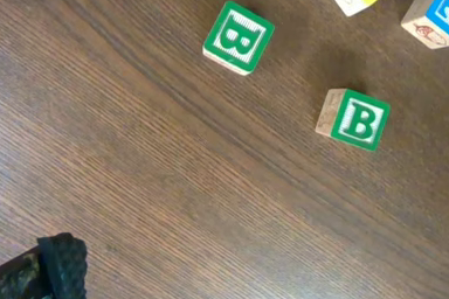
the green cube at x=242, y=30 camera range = 207 millimetres.
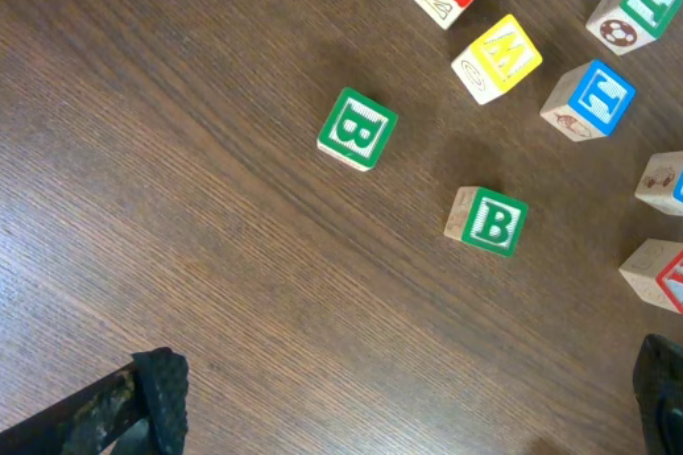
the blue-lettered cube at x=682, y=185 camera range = 238 millimetres.
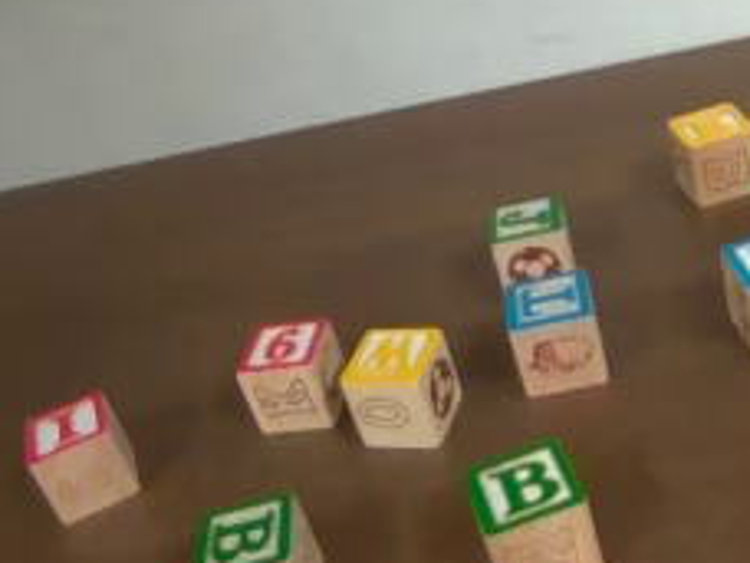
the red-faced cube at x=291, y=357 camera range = 391 millimetres.
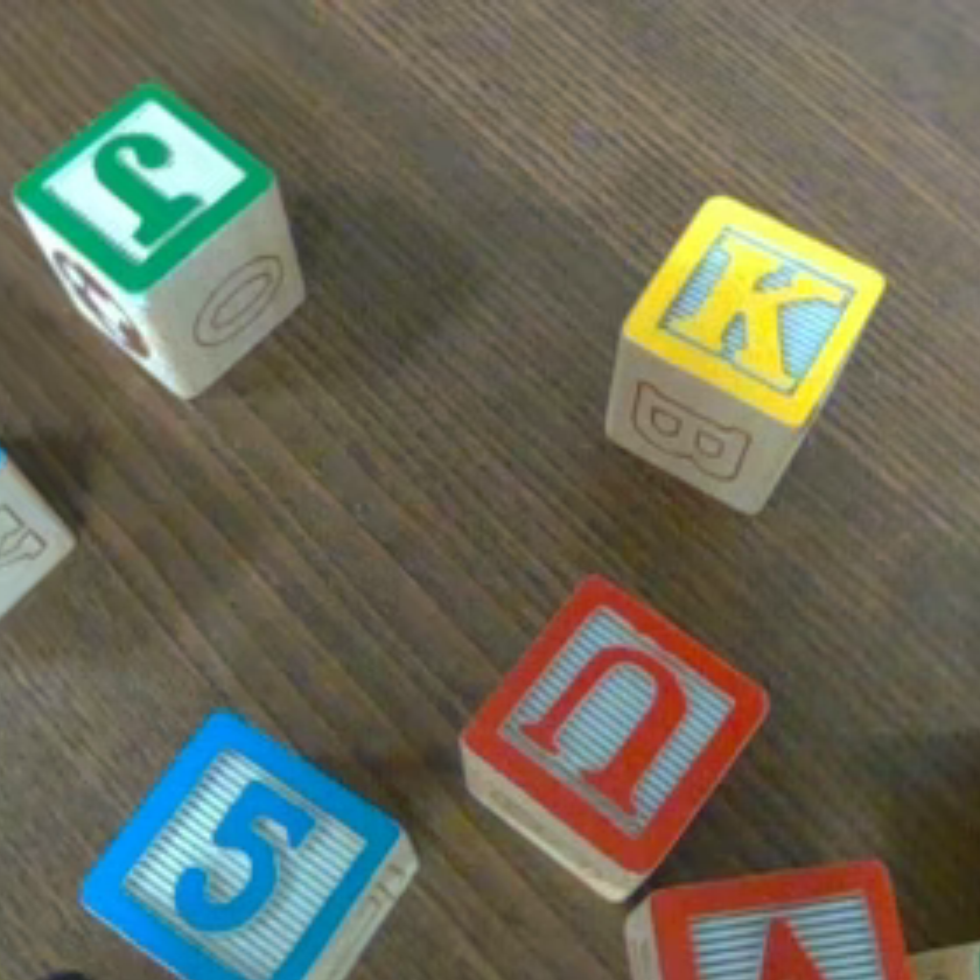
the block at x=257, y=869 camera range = 141 millimetres.
